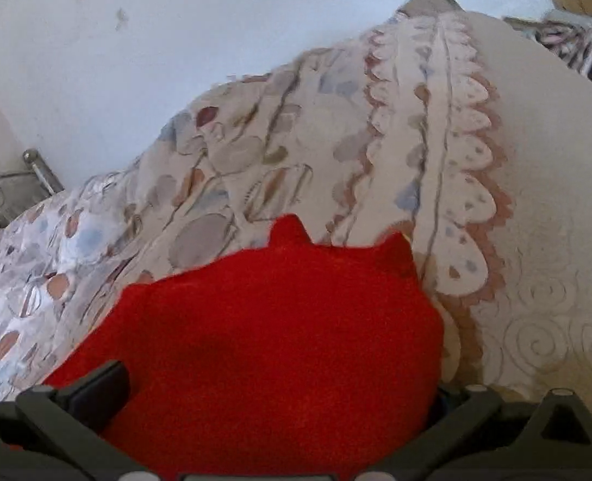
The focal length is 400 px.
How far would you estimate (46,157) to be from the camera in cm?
179.0

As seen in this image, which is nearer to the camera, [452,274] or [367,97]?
[452,274]

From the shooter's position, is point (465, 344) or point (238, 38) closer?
point (465, 344)

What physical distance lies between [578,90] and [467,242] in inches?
8.45

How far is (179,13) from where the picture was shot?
1.257 meters

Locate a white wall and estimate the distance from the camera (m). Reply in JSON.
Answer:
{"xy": [199, 27], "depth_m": 1.275}

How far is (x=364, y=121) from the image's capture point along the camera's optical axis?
39.1cm

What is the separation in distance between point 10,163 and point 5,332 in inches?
62.01

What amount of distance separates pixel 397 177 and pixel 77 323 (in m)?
0.399

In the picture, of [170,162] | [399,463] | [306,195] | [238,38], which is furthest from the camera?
[238,38]

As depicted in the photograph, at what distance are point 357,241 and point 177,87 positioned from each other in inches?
55.57

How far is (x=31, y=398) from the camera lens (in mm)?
73

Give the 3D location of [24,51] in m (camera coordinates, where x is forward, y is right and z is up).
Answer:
(1.445, -1.258, 0.936)

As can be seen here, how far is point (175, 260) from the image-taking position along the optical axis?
1.249 feet

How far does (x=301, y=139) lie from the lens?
43.5 cm

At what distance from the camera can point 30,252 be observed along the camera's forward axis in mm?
748

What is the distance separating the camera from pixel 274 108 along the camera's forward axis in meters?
0.515

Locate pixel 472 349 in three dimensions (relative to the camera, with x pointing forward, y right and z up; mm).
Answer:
(140, 68, -40)
